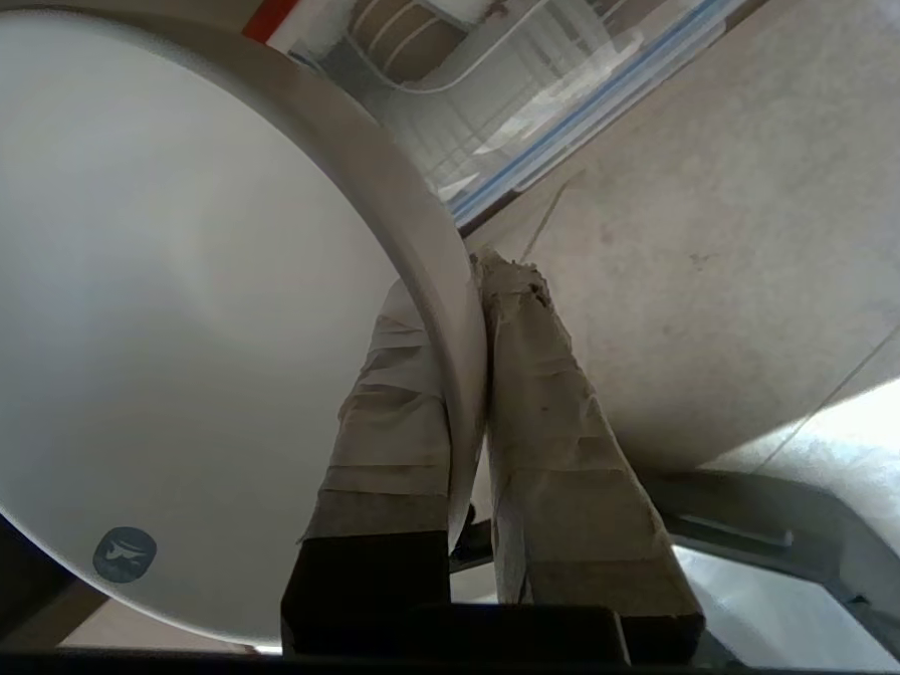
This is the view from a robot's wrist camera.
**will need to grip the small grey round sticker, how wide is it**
1 cm

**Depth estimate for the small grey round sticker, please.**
13 cm

